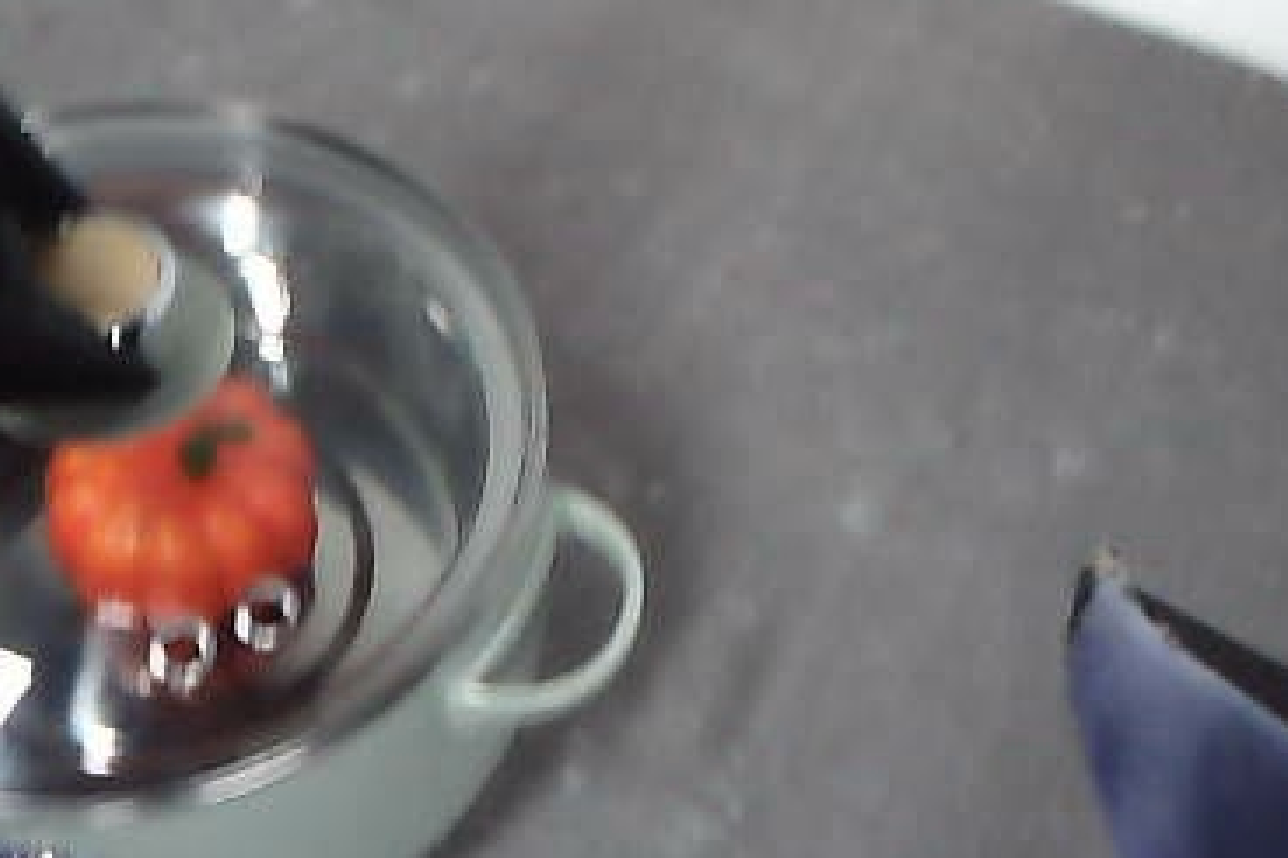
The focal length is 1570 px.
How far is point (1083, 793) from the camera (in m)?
0.530
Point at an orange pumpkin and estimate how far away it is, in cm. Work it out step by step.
Pixel: (173, 516)
Opposite edges: (62, 565), (312, 465)
Span in pixels = sqrt((312 - 62)**2 + (565 - 465)**2) = 269 px
True span ~ 7.7 cm
Distance = focal length * true span / span in pixels = 1570 * 7.7 / 269 = 44.9 cm
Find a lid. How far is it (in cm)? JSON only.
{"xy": [204, 590], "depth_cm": 45.4}
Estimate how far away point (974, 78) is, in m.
0.752
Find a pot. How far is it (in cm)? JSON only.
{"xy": [127, 824], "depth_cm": 37.2}
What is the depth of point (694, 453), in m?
0.609
